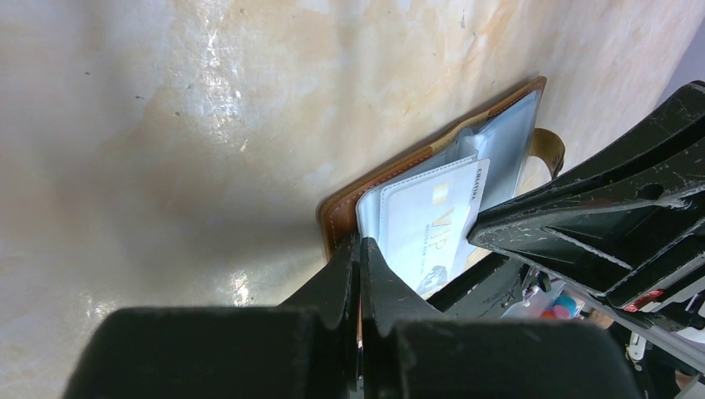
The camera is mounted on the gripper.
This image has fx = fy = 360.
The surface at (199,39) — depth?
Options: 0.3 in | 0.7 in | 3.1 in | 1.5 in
3.1 in
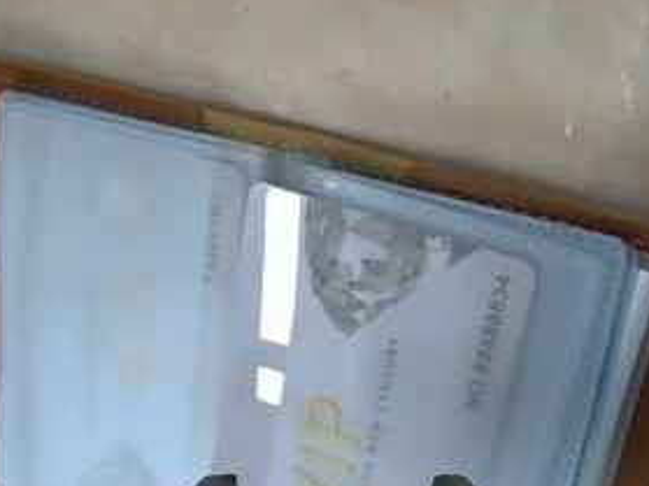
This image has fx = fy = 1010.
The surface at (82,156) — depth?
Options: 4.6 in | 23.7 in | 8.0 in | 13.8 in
8.0 in
